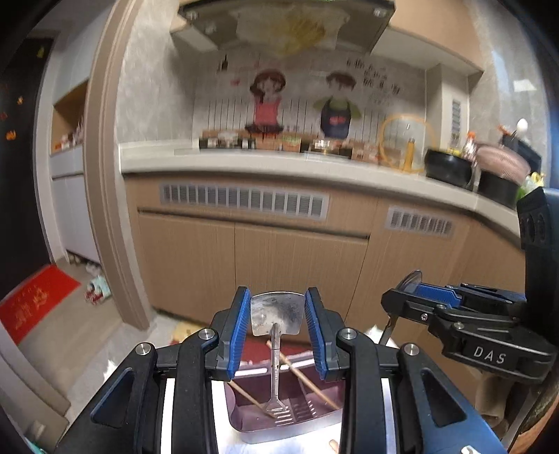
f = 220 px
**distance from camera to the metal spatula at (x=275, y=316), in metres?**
Around 0.126 metres.

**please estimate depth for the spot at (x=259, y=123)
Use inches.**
Around 42.7 inches.

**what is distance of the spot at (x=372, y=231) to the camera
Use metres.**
Around 0.645 metres.

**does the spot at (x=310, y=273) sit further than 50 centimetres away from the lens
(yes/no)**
Yes.

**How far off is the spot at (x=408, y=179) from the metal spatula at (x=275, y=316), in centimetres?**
Around 60.4 centimetres.

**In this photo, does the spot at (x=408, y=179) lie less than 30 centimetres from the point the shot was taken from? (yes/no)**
No.

